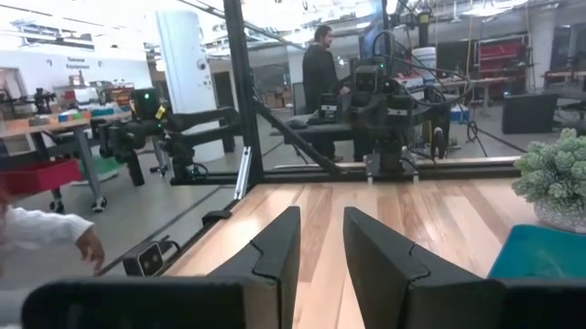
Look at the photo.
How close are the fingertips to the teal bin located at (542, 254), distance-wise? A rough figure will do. Distance is 37 centimetres.
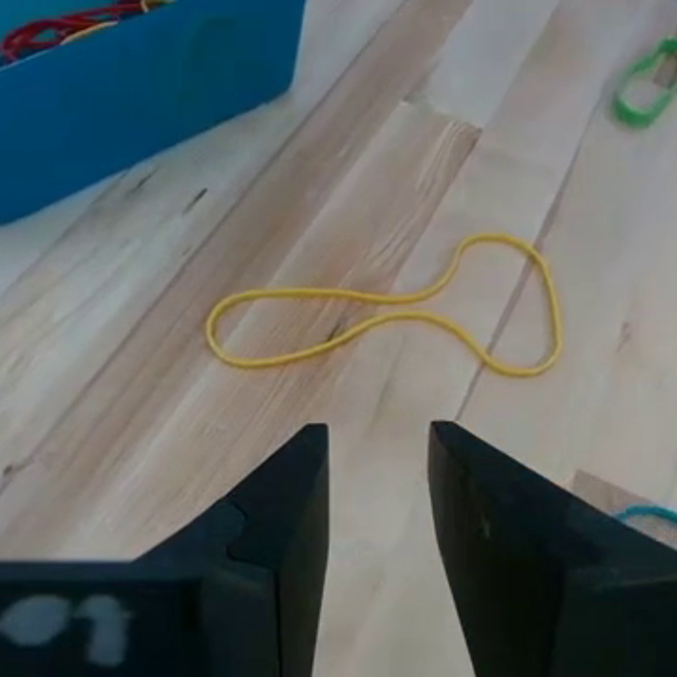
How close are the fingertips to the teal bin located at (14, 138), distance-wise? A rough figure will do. Distance is 19 centimetres.
